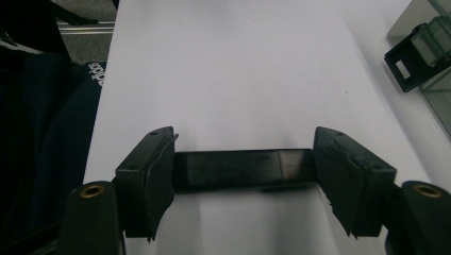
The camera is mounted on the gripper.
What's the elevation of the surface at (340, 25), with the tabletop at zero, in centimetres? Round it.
0
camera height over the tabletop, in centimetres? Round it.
10
